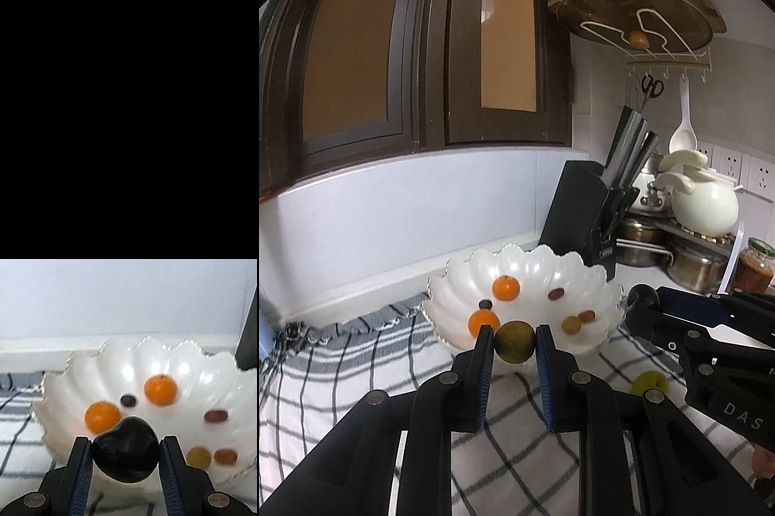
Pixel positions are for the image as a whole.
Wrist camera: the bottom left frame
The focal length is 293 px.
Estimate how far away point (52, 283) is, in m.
0.452
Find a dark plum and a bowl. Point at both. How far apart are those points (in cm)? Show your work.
Dark plum: pixel (127, 454), depth ≈ 11.4 cm
Bowl: pixel (245, 395), depth ≈ 35.5 cm
Gap in the image plane ≈ 15.4 cm
Depth gap = 35.5 - 11.4 = 24.1 cm
Distance = √(gap in the image plane² + depth gap²) = √(15.4² + 24.1²) = 28.6 cm
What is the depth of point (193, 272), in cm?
44.7
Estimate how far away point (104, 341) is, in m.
0.499
